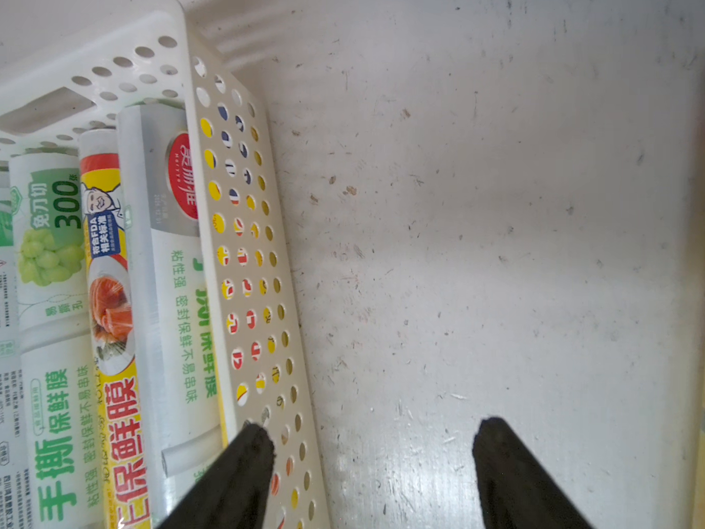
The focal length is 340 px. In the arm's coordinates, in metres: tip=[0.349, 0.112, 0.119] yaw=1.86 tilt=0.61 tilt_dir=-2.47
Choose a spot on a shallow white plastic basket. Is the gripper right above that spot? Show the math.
Shallow white plastic basket: at (139, 59)
Going straight down, the gripper lands at: (413, 362)
Gap right in the image ≈ -0.133 m
Gap up in the image ≈ 0.149 m
Image right, in the arm's axes = (cos(yaw), sin(yaw)) = (cos(1.86), sin(1.86)) = (-0.285, 0.958)
Image up, in the arm's axes = (-sin(yaw), cos(yaw)) = (-0.958, -0.285)
Move = gap right × image right + gap up × image up = -0.133 × (-0.285, 0.958) + 0.149 × (-0.958, -0.285) = (-0.105, -0.170) m
New position = tip + move = (0.349, 0.112) + (-0.105, -0.170) = (0.244, -0.058) m
Distance to move = √((-0.105)² + (-0.170)²) = 0.200 m
Lined up (within 0.02 m)? 0.200 ≥ 0.02, so no
